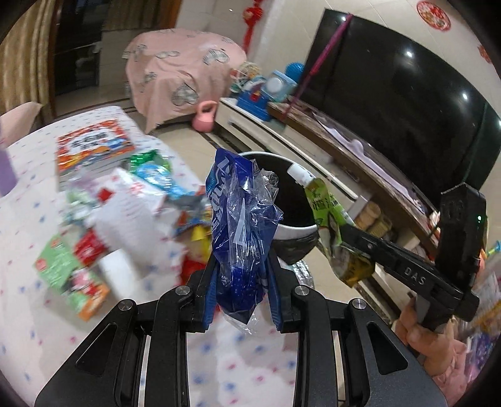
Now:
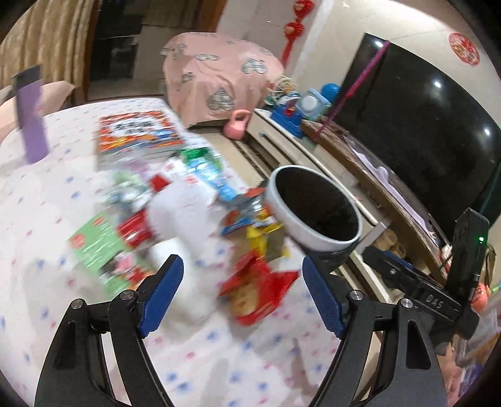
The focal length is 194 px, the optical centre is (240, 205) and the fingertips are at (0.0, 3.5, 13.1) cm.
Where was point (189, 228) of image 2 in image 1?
[134, 237]
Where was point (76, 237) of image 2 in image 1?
[40, 261]
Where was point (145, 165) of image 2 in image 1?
[91, 181]
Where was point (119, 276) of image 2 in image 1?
[78, 292]
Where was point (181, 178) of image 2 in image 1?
[126, 187]
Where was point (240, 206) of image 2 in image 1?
[190, 205]
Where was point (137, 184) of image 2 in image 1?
[86, 201]
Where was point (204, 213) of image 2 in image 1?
[151, 218]
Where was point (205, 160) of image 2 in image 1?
[154, 162]
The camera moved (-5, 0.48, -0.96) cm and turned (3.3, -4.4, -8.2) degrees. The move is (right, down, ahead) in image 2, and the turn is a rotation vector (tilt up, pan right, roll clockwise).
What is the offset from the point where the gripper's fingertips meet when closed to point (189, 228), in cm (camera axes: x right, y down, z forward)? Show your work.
Match in image 1: (134, 237)
Lens distortion: too large to triangulate
Estimated depth ~ 20.2 cm
Right of the camera ~ -5.5 cm
Down from the camera ~ 2.5 cm
Offset = (right, down, depth) - fingertips = (-5.5, 2.5, 20.2) - (0.0, 3.5, 13.1) = (-5.5, -1.0, 7.1) cm
Between the fingers? no
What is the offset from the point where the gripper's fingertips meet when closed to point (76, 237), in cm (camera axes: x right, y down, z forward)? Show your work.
Match in image 1: (40, 261)
Lens distortion: too large to triangulate
Estimated depth ~ 13.1 cm
Right of the camera ~ -15.4 cm
Down from the camera ~ 3.0 cm
Offset = (right, down, depth) - fingertips = (-15.4, 3.0, 13.1) - (0.0, 3.5, 13.1) = (-15.4, -0.5, 0.0) cm
Between the fingers? no
